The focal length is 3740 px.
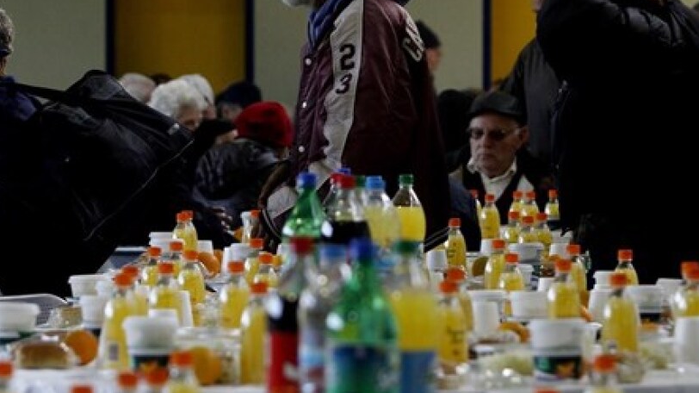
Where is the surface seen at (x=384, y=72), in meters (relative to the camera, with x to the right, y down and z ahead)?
(0.12, -0.44, 13.20)

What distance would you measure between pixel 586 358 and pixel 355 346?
2582 millimetres

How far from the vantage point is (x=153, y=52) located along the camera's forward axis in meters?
31.6

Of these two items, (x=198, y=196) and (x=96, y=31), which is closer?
(x=198, y=196)

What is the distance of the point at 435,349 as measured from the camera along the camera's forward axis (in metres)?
7.83

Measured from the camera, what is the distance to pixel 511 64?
102ft

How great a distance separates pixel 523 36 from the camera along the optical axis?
1226 inches

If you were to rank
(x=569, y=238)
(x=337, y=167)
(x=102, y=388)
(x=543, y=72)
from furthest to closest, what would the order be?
(x=543, y=72)
(x=569, y=238)
(x=337, y=167)
(x=102, y=388)

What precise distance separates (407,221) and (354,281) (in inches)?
195

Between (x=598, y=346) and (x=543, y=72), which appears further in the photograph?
(x=543, y=72)

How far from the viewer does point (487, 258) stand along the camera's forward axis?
14354 millimetres

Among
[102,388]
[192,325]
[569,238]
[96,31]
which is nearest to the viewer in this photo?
[102,388]

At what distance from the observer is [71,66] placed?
101 ft

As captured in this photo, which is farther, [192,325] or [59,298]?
[59,298]

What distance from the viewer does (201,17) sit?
3189cm

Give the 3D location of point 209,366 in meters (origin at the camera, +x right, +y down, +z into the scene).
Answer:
(-0.34, 0.41, 9.04)

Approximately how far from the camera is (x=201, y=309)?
11.6m

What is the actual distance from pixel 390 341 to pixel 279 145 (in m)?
14.4

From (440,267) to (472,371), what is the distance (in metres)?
3.68

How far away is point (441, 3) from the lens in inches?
1193

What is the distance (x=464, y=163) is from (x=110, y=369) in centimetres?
1125

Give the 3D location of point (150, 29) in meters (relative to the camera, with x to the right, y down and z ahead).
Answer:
(-1.69, -1.41, 31.70)

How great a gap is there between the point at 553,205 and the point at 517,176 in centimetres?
112
